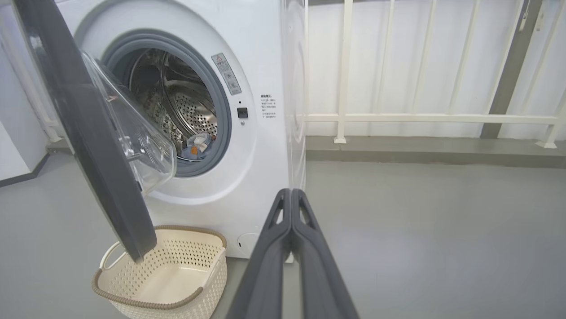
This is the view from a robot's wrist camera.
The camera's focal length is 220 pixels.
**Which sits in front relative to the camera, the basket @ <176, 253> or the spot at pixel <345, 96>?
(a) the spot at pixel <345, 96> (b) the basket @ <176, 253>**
(b) the basket @ <176, 253>

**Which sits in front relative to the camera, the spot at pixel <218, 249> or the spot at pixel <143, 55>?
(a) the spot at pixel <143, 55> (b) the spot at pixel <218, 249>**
(a) the spot at pixel <143, 55>

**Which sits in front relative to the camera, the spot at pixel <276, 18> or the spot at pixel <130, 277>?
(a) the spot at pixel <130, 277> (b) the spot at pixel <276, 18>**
(b) the spot at pixel <276, 18>

